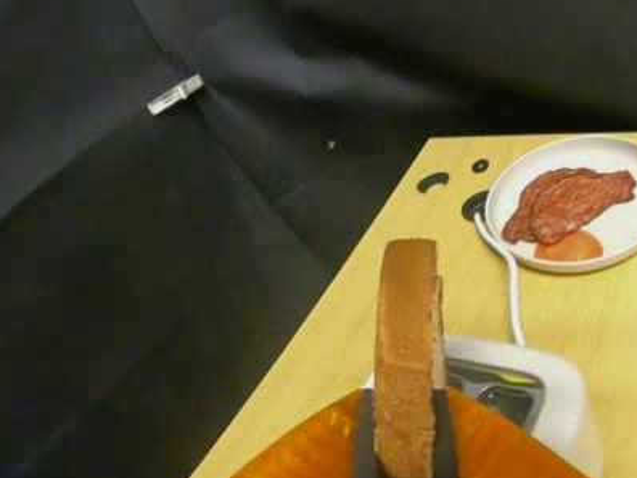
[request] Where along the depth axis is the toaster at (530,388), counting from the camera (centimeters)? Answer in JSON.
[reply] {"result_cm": 23.7}
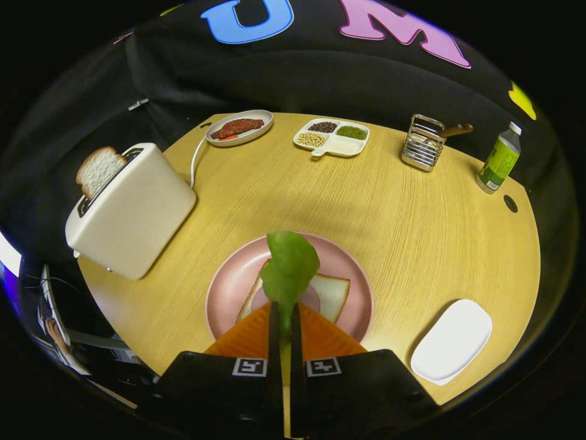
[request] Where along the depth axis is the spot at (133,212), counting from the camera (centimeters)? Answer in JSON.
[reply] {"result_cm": 23.1}
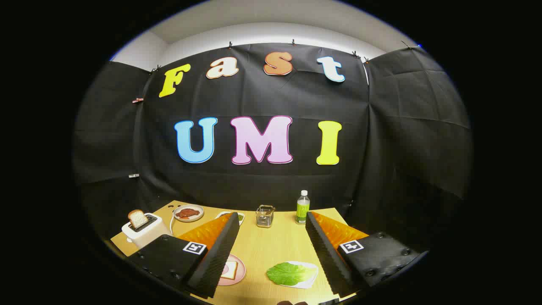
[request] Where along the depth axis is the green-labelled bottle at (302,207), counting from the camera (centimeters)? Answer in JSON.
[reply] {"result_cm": 59.7}
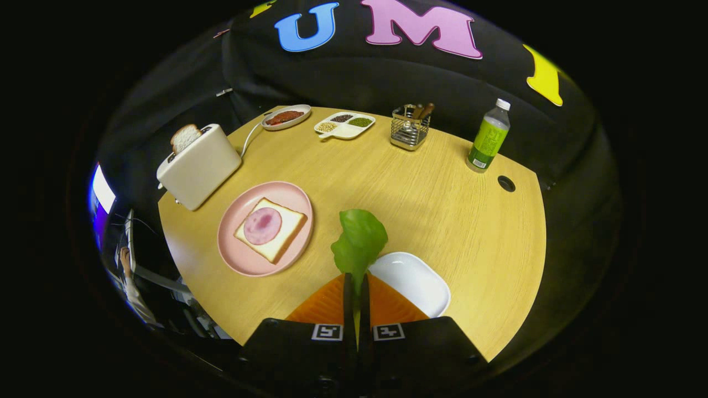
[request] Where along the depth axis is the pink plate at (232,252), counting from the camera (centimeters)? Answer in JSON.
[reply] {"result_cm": 25.7}
